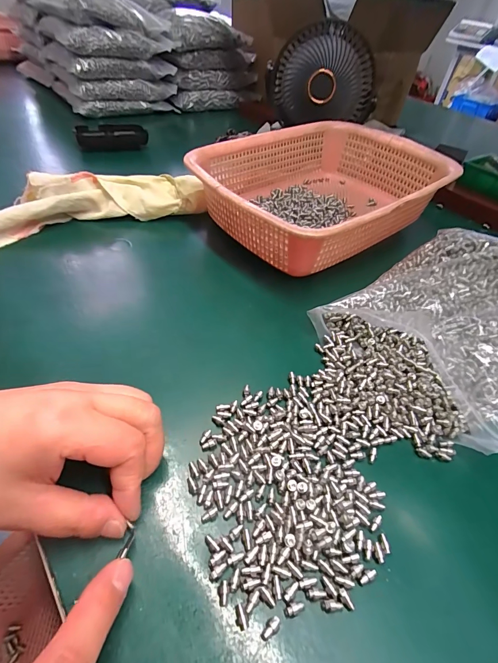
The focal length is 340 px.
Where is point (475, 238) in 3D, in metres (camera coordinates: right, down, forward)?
(0.237, -0.097, 0.357)

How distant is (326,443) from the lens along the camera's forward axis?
0.232 meters

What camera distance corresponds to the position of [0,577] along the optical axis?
0.285 metres

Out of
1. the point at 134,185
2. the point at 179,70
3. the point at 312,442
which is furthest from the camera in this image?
the point at 179,70

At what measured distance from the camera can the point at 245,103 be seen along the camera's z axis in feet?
2.643

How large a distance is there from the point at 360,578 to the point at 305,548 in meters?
0.031

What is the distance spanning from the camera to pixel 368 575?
18.1 cm

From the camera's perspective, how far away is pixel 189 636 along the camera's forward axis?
6.29 inches

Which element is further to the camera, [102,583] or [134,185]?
[134,185]

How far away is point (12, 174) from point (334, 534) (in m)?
1.427

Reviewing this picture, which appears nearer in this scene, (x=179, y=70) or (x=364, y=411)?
(x=364, y=411)

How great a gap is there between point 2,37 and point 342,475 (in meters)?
1.289

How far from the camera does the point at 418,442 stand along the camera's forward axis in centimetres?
23.9

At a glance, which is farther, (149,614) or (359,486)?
(359,486)

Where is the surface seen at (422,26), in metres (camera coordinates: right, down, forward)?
(0.330, -0.580, 0.648)

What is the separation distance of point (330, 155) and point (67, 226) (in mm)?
396

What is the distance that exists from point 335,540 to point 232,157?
0.418 metres

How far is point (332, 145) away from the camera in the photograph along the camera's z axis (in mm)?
524

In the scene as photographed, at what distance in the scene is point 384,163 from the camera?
484 millimetres

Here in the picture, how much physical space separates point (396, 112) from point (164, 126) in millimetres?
536

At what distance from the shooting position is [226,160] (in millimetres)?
429

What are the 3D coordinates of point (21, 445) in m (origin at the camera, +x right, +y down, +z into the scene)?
(-0.103, 0.051, 0.154)

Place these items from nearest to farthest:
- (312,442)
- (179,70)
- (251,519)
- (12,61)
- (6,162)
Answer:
1. (251,519)
2. (312,442)
3. (179,70)
4. (12,61)
5. (6,162)
